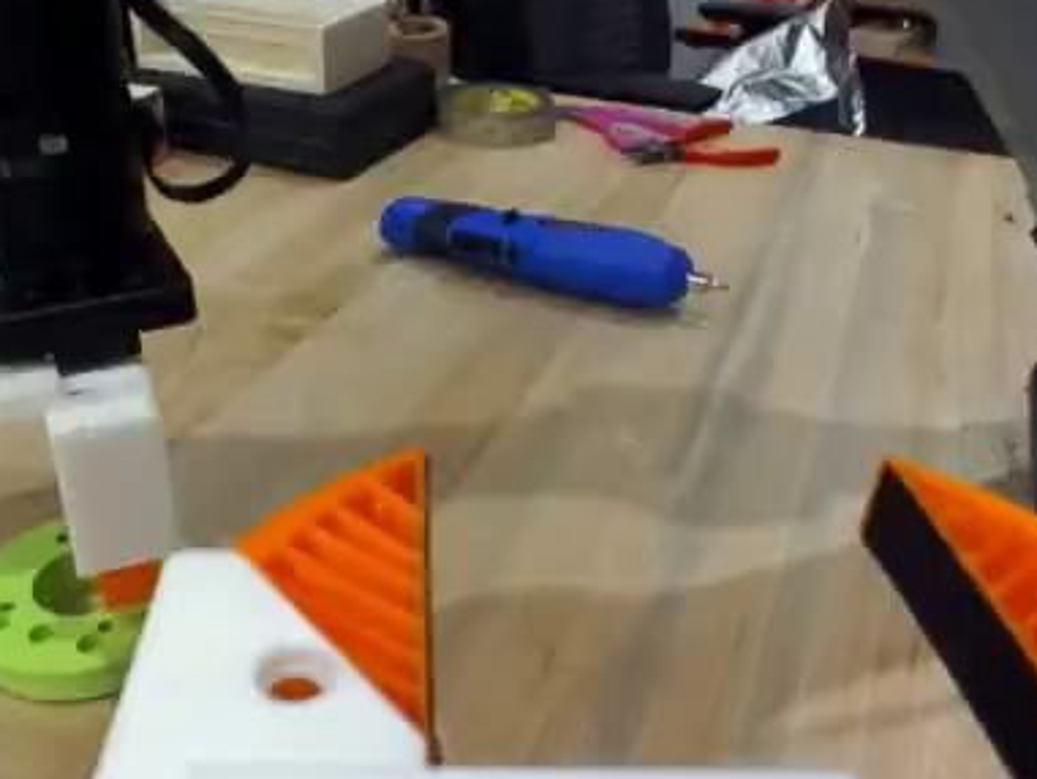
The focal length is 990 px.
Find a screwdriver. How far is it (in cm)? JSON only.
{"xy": [608, 265], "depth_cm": 58.8}
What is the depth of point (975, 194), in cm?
77.8
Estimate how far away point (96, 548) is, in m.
0.300
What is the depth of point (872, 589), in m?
0.408
